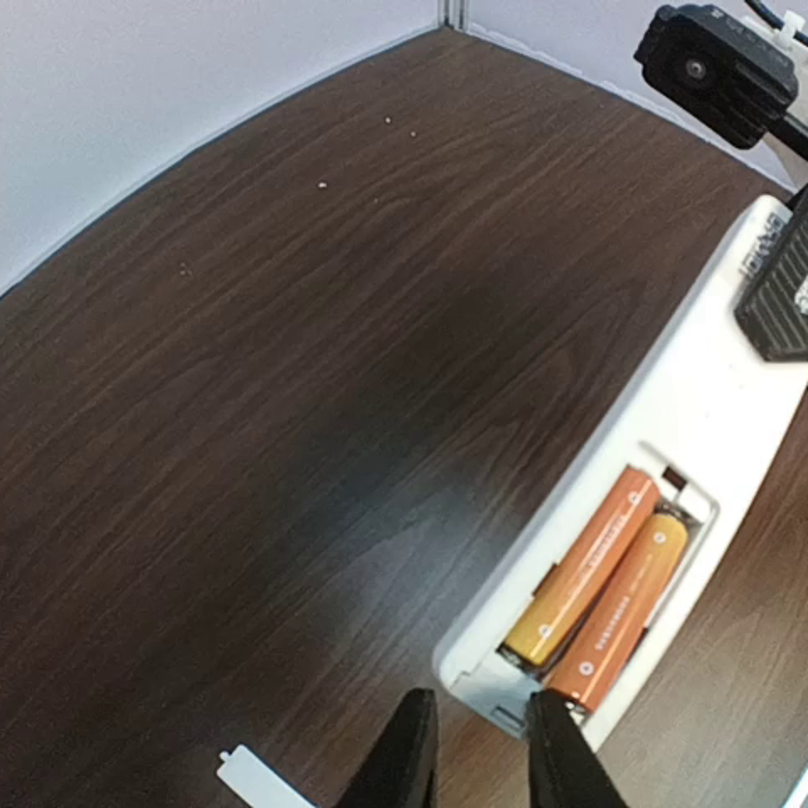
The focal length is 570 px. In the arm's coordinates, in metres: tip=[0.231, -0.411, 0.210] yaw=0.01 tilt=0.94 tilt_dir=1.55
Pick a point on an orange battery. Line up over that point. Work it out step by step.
Orange battery: at (573, 584)
Where the gripper would land: (483, 714)
Gap right in the picture ~ 0.016 m
Gap up in the picture ~ 0.024 m
Picture right, in the arm's axes = (cos(yaw), sin(yaw)) = (cos(0.01), sin(0.01)) = (1.000, 0.010)
Picture up, in the arm's axes = (-sin(yaw), cos(yaw)) = (-0.010, 1.000)
Move = gap right * picture right + gap up * picture up = 0.016 * (1.000, 0.010) + 0.024 * (-0.010, 1.000) = (0.016, 0.024) m
New position = tip + move = (0.231, -0.411) + (0.016, 0.024) = (0.247, -0.387) m
Distance to move = sqrt(0.016**2 + 0.024**2) = 0.029 m
Lined up already (within 0.02 m)? 0.029 >= 0.02, so no
